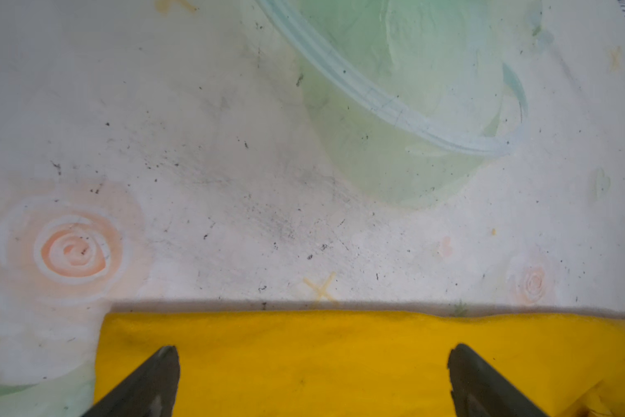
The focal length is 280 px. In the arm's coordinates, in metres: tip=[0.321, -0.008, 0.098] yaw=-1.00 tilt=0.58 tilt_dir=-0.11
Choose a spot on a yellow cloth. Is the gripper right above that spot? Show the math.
Yellow cloth: at (329, 386)
Spot straight below the gripper: (259, 287)
Error right in the picture ~ 0.049 m
Error up in the picture ~ -0.072 m
Picture right, in the arm's axes = (cos(yaw), sin(yaw)) = (cos(-1.00), sin(-1.00)) = (0.540, -0.841)
Picture up, in the arm's axes = (-sin(yaw), cos(yaw)) = (0.841, 0.540)
Move = error right * picture right + error up * picture up = 0.049 * (0.540, -0.841) + (-0.072) * (0.841, 0.540) = (-0.034, -0.080) m
New position = tip + move = (0.321, -0.008) + (-0.034, -0.080) = (0.287, -0.088) m
Length of the move = sqrt((-0.034)**2 + (-0.080)**2) = 0.087 m
Lined up (within 0.02 m)? 0.087 >= 0.02, so no
